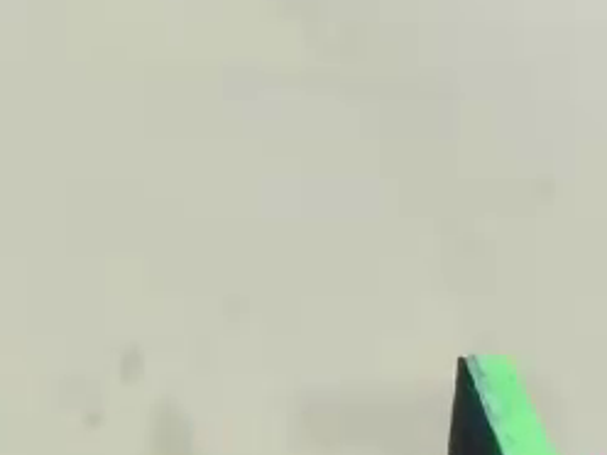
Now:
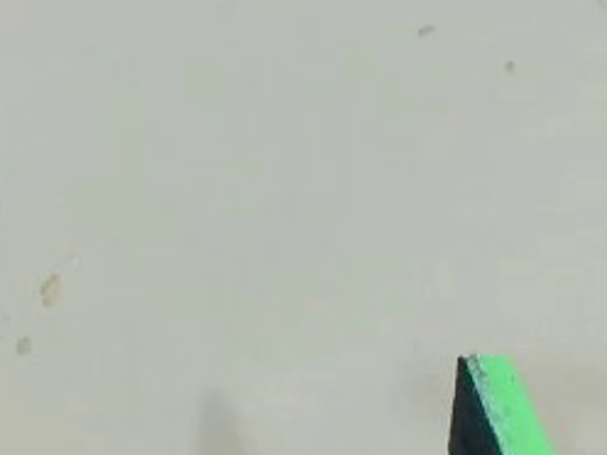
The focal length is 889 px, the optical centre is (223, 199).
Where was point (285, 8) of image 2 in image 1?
[428, 134]
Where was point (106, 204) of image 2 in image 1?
[217, 292]
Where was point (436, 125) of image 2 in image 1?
[551, 284]
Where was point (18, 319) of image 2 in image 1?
[105, 388]
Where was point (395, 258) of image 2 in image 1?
hidden
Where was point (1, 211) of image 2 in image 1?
[105, 274]
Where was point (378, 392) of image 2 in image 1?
out of view
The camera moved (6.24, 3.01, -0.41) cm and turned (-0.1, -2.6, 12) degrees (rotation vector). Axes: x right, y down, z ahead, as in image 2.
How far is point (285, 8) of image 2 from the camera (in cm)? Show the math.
Match in image 1: (428, 134)
Lens distortion: small
Corrected for the turn = (428, 134) rotated by (0.1, 2.6, -12) degrees = (452, 86)
Shift in x = 452 - 285 = 167 px
Pixels from centre = 452 - 223 = 229 px
Depth = (focal length * move right - pixels from centre * move ahead) / shift = (889 * 6.24 - 229 * (-0.41)) / 167 = (5547.36 - (-93.89)) / 167 = 5641.25 / 167 = 33.8 cm
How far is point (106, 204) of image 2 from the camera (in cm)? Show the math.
Match in image 1: (217, 292)
Lens distortion: small
Corrected for the turn = (217, 292) rotated by (0.1, 2.6, -12) degrees = (276, 286)
Shift in x = 276 - 106 = 170 px
Pixels from centre = 276 - 223 = 53 px
Depth = (focal length * move right - pixels from centre * move ahead) / shift = (889 * 6.24 - 53 * (-0.41)) / 170 = (5547.36 - (-21.73)) / 170 = 5569.09 / 170 = 32.8 cm
